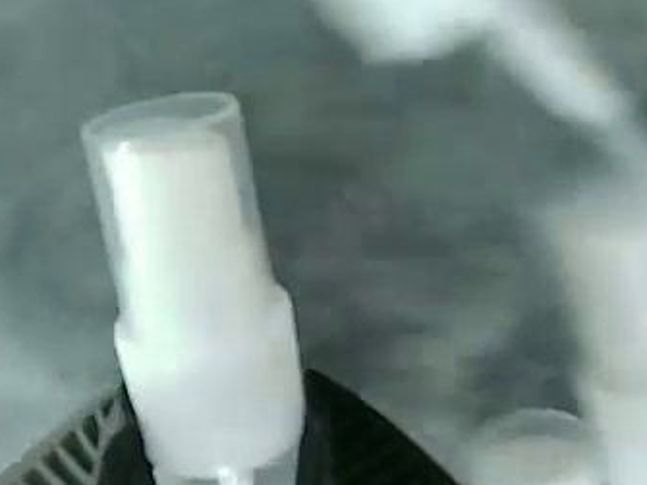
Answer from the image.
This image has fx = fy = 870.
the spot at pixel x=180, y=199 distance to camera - 11.0 centimeters
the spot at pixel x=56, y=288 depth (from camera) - 13.3 centimeters
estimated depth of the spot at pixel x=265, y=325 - 11.8 centimeters
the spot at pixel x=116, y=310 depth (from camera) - 13.6 centimeters
